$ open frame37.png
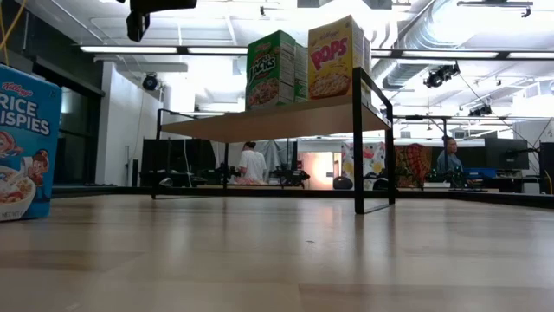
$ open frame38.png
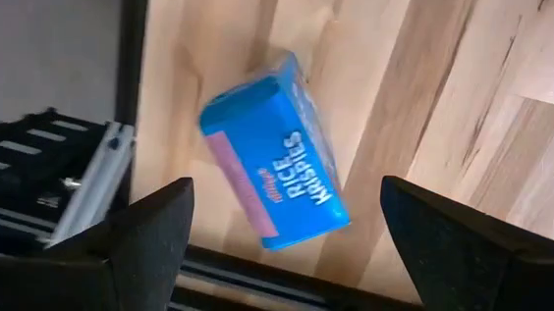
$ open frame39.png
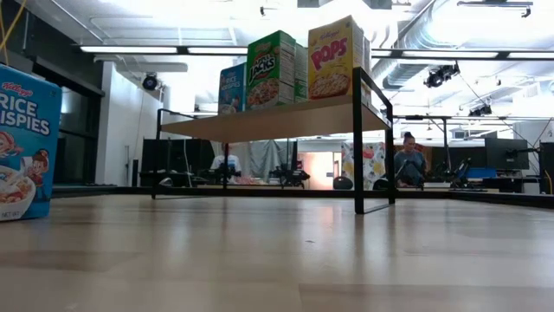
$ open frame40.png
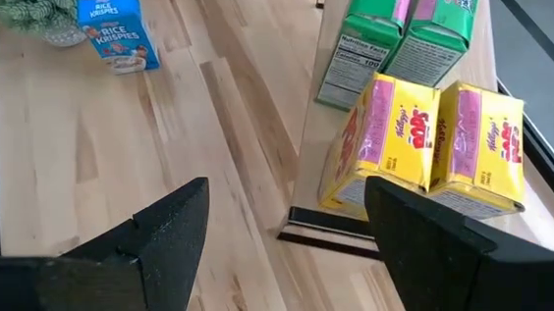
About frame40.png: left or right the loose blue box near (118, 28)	Left
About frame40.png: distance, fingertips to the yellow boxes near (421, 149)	10.4 centimetres
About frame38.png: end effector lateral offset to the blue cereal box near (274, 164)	Left: 0.5 centimetres
